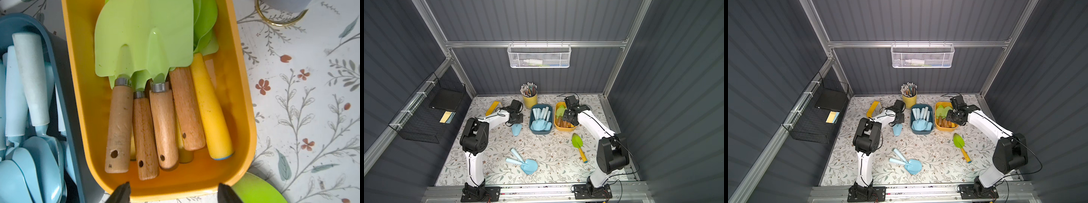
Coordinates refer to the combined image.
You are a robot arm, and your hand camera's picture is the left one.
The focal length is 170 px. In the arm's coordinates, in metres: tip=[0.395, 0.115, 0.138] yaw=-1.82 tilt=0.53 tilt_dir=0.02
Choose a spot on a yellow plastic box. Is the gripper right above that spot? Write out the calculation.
Yellow plastic box: at (76, 25)
Spot straight below the gripper: (190, 149)
Error right in the image ≈ -0.119 m
Error up in the image ≈ 0.124 m
Image right, in the arm's axes = (cos(yaw), sin(yaw)) = (cos(-1.82), sin(-1.82)) = (-0.247, -0.969)
Image up, in the arm's axes = (-sin(yaw), cos(yaw)) = (0.969, -0.247)
Move = error right · image right + error up · image up = -0.119 · (-0.247, -0.969) + 0.124 · (0.969, -0.247) = (0.150, 0.085) m
New position = tip + move = (0.395, 0.115) + (0.150, 0.085) = (0.545, 0.200) m
Length of the move = √(0.150² + 0.085²) = 0.172 m
Lined up (within 0.02 m)? 0.172 ≥ 0.02, so no
